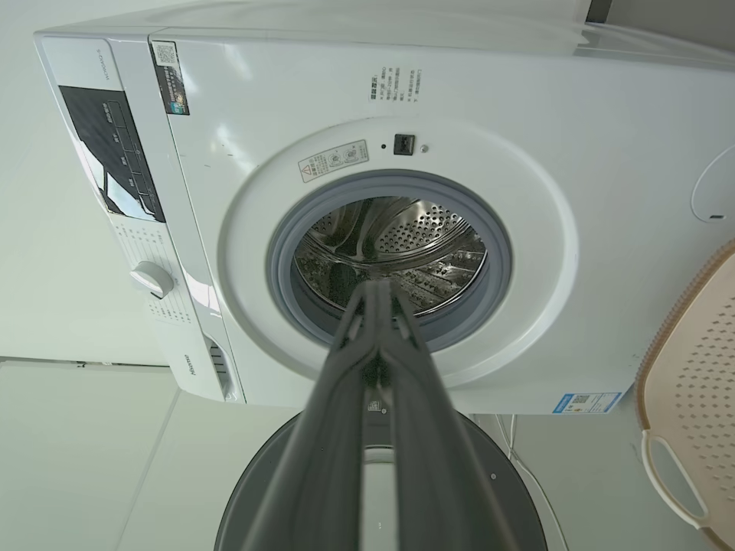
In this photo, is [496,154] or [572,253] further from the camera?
[572,253]

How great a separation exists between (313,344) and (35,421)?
123.3 cm

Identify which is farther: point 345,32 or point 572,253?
point 572,253

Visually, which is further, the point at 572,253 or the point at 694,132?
the point at 572,253

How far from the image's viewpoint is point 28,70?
83.2 cm

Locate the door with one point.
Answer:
(498, 490)

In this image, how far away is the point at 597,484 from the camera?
81.9 centimetres

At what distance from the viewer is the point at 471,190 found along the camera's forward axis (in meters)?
0.453

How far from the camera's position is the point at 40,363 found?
1.411m

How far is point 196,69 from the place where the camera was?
1.163ft

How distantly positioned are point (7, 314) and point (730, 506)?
187.5 centimetres

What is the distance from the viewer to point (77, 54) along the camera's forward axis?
0.354m

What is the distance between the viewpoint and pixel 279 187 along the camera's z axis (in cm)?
45.0

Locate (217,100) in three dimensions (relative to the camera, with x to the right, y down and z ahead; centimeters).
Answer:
(-14.8, -17.1, 37.2)

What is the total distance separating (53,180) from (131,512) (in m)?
0.931

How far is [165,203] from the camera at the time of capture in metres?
0.451

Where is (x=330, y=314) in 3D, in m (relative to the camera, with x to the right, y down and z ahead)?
(-0.065, 0.069, 0.661)

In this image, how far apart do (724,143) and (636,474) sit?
61.2 cm
